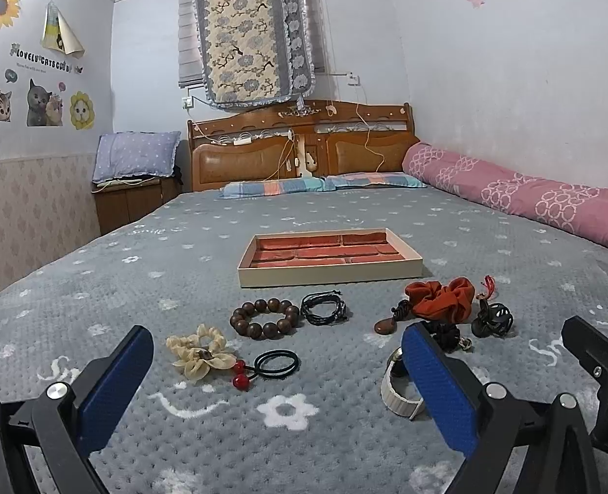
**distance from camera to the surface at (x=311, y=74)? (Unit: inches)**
77.0 in

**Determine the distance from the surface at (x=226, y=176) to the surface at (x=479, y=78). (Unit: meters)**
1.802 m

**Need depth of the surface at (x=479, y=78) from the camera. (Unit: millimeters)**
1284 mm

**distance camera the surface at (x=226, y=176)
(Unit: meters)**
2.095 m

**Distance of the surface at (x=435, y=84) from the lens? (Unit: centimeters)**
176.6 cm

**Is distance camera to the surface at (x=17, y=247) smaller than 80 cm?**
nope

